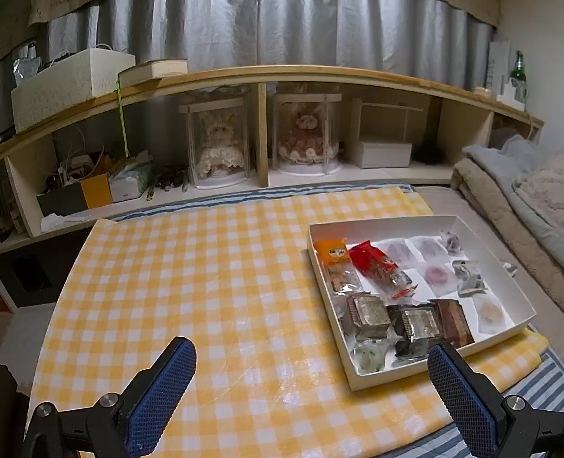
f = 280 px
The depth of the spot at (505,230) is 53.2 cm.
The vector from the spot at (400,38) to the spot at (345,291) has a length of 85.4 cm.
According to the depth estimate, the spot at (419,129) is 89.7 cm from the camera.
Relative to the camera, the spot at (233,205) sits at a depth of 59.9 cm.
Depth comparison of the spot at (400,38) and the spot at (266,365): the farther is the spot at (400,38).
